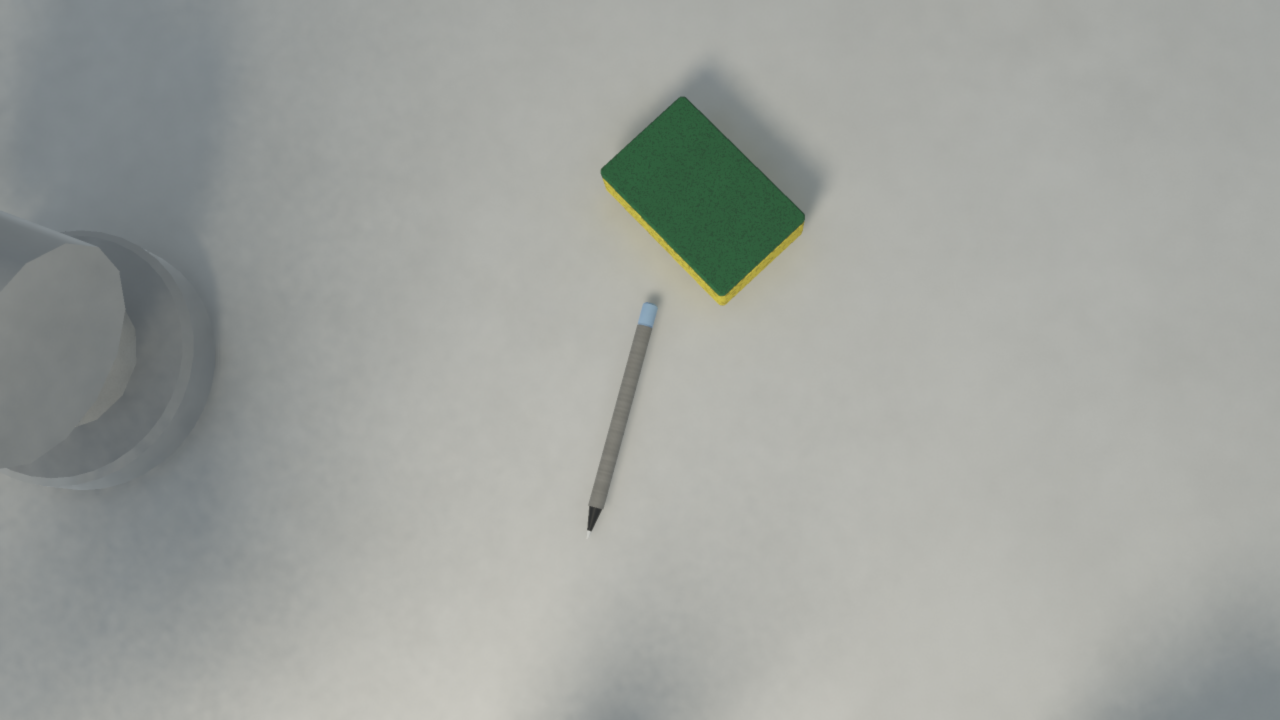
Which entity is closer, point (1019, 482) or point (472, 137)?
point (1019, 482)

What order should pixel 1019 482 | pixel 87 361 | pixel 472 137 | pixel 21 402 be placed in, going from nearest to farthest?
pixel 21 402 → pixel 87 361 → pixel 1019 482 → pixel 472 137

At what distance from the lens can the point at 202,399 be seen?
0.654m

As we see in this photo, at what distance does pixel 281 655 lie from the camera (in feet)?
2.088

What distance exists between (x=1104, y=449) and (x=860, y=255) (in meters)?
0.159

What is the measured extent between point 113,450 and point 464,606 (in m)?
0.198

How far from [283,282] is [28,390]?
6.74 inches

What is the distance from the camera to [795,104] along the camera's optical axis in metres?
0.666

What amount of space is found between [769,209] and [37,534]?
0.431 metres

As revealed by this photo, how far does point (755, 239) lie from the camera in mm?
625

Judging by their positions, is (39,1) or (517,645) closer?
(517,645)

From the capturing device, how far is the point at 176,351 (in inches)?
24.94

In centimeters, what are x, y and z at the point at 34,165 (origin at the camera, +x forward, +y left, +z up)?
(69.7, 34.7, 11.2)

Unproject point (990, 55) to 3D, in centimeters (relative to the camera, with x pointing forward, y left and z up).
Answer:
(66.2, -19.1, 16.6)

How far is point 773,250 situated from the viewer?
2.062 ft

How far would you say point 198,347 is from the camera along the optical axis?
0.644 m

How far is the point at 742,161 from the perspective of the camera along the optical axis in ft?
2.077

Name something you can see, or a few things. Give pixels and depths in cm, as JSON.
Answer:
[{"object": "pen", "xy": [621, 414], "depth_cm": 63.6}]
